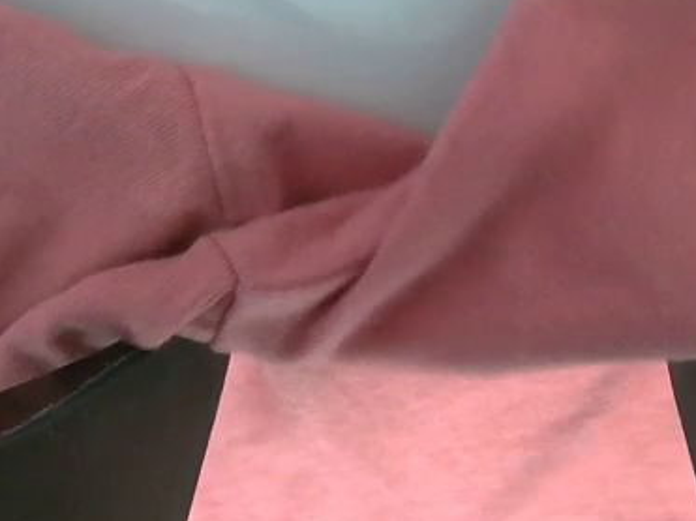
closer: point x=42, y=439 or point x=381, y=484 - Point x=42, y=439
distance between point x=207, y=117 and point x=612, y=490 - 12.1 cm
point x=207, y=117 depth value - 11.7 cm
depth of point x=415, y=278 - 12.0 cm
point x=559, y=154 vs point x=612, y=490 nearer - Point x=559, y=154
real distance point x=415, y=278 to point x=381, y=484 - 6.9 cm
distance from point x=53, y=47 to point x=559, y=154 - 7.8 cm
